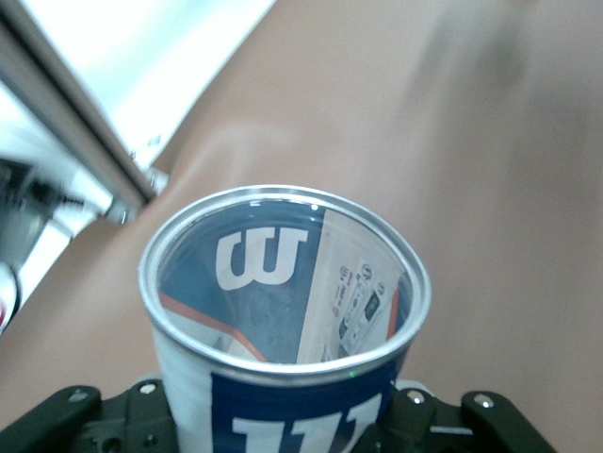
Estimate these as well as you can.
[request] What's the depth of the point at <321, 343> in this frame? Report lengths in inches.
[reply] 6.0 in.
[request] What's the depth of the point at <142, 406> in this frame? Report lengths in inches.
[reply] 3.9 in.
[request] What's the depth of the can at <284, 302> in this frame? Report lengths in inches.
[reply] 5.9 in.
[request] What's the depth of the point at <32, 82> in this frame? Report lengths in inches.
[reply] 10.5 in.
[request] What's the depth of the point at <421, 98> in this frame? Report lengths in inches.
[reply] 20.2 in.
